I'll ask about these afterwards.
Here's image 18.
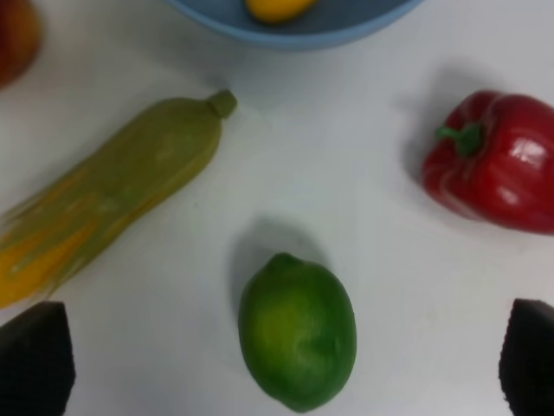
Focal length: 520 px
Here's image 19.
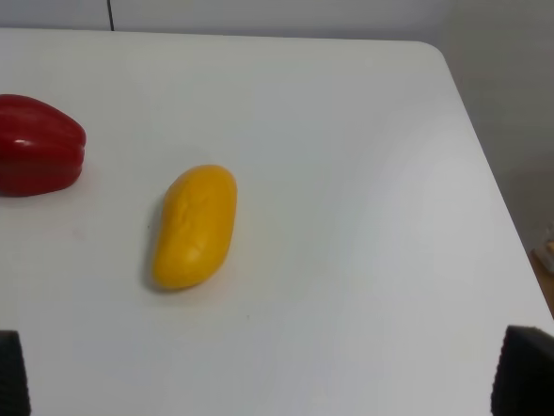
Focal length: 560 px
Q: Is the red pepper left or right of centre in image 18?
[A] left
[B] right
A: B
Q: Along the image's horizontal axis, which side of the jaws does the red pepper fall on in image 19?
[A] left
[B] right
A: A
